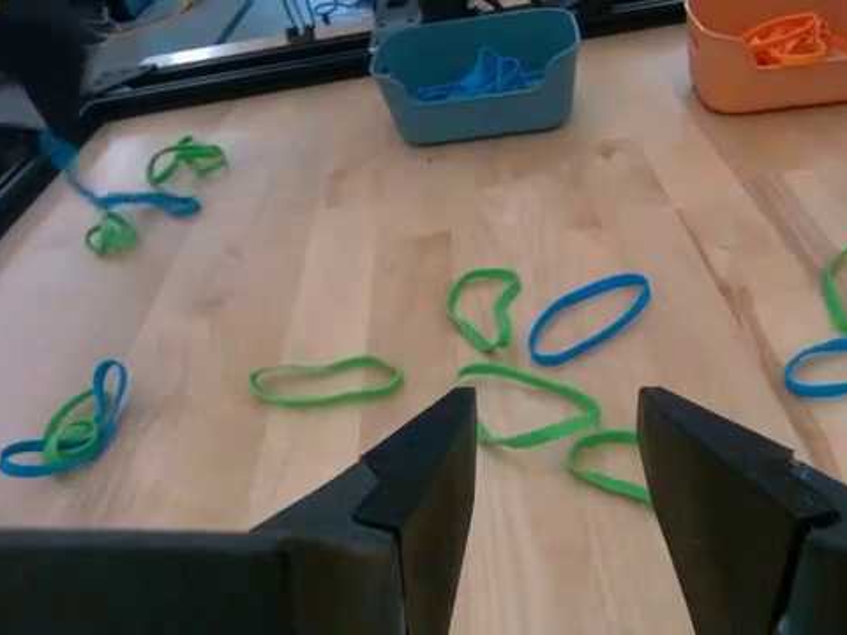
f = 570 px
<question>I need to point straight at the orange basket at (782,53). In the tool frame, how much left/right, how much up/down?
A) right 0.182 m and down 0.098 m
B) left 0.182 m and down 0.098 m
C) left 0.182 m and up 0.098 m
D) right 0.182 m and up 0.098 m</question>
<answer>D)</answer>
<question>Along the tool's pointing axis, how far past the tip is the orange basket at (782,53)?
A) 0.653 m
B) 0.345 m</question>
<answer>B)</answer>
